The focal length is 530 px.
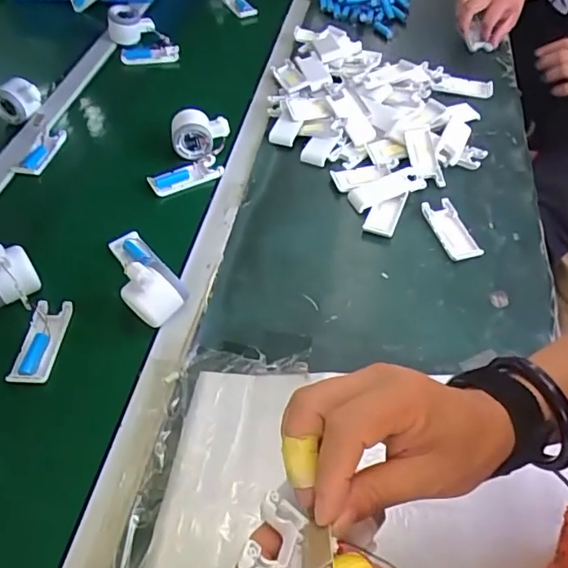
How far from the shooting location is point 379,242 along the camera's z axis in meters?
0.690

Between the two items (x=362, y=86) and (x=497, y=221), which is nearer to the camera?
(x=497, y=221)

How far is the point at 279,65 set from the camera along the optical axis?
0.906 m

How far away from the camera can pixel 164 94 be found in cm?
101.8

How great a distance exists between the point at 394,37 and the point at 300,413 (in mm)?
969

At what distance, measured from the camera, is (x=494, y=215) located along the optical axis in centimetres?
71.5

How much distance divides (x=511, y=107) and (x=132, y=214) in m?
0.652

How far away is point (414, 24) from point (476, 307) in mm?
694

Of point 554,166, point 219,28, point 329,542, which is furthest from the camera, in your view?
point 219,28

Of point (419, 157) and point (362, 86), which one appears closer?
point (419, 157)

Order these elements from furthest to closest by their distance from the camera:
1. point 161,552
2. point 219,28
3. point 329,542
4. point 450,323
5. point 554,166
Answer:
1. point 219,28
2. point 554,166
3. point 450,323
4. point 161,552
5. point 329,542

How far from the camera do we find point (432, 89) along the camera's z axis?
877 millimetres

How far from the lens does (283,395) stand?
53.4 centimetres

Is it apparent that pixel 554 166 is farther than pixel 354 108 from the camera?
Yes

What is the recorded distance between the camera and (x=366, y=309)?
62.5cm

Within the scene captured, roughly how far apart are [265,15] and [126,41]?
0.951ft

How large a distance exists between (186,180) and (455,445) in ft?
1.933

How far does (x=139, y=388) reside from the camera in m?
0.552

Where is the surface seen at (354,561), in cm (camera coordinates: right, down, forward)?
(3.0, 11.6, 22.2)

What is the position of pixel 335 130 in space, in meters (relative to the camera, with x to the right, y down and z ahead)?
(0.078, -0.231, 0.798)

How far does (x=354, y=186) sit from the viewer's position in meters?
0.750

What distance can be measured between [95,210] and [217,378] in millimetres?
419

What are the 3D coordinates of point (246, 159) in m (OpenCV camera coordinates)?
(-0.057, -0.188, 0.802)
